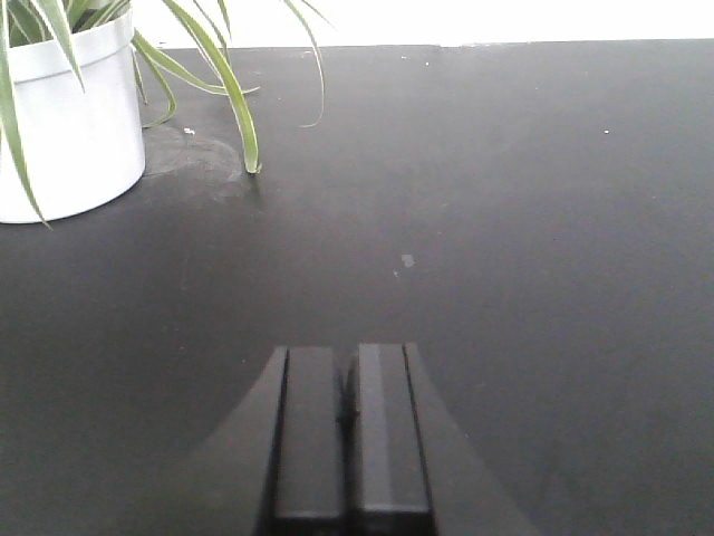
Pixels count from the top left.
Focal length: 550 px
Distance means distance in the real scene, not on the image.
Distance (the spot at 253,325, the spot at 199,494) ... 24.7 cm
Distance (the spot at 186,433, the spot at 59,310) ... 13.0 cm
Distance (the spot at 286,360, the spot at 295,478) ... 3.0 cm
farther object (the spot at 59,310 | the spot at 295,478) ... the spot at 59,310
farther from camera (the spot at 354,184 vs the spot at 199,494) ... the spot at 354,184
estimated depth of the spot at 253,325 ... 31.7 cm
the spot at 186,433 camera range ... 25.9 cm
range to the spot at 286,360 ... 11.2 cm
